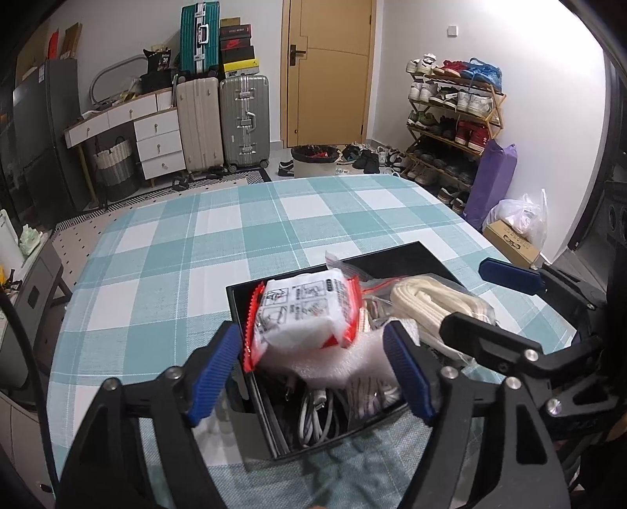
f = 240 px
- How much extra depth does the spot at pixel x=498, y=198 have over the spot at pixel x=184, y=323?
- 83.6 cm
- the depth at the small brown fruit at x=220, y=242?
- not in frame
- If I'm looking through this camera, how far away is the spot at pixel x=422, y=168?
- 150.8 cm
